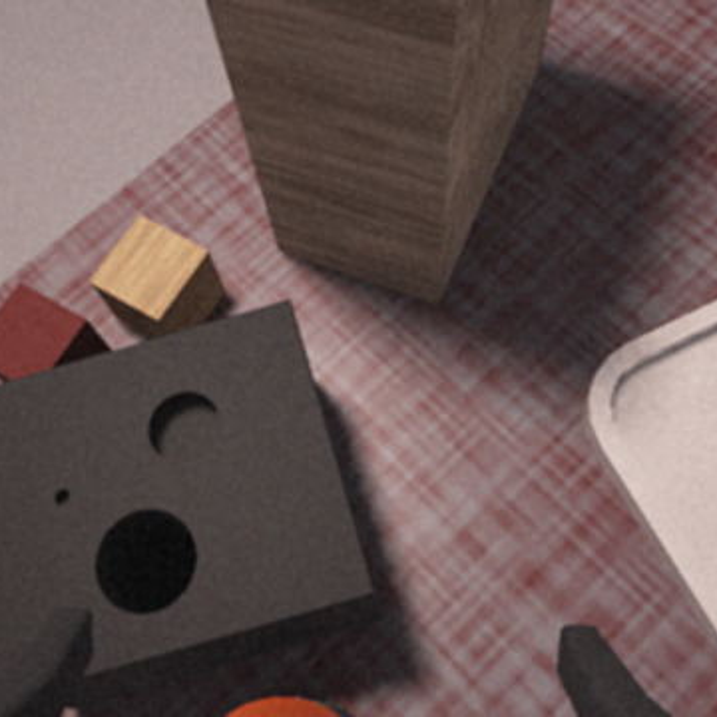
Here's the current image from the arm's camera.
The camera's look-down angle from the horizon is 67°.
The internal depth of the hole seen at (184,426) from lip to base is 1.0 cm.
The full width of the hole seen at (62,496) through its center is 0.5 cm.
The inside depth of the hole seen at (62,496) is 0.5 cm.
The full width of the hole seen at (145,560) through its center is 3.1 cm.
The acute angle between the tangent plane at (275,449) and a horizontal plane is 0°.
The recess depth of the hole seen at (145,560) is 5.7 cm.
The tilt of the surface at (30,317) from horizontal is 0°.
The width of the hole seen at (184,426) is 2.4 cm.
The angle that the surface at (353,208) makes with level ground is 90°.
